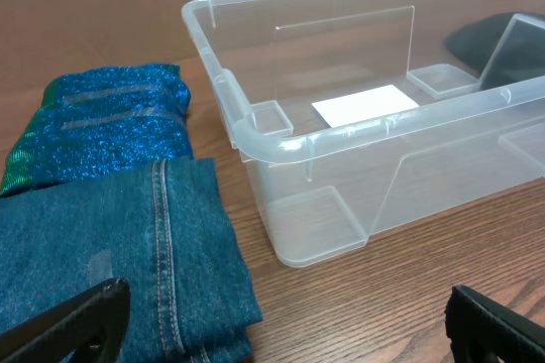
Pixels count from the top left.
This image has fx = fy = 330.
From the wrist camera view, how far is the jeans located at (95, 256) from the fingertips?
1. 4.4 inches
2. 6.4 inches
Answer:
2
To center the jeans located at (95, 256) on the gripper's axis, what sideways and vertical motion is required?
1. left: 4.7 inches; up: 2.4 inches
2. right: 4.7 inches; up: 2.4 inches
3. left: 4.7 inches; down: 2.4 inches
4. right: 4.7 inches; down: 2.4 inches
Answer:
3
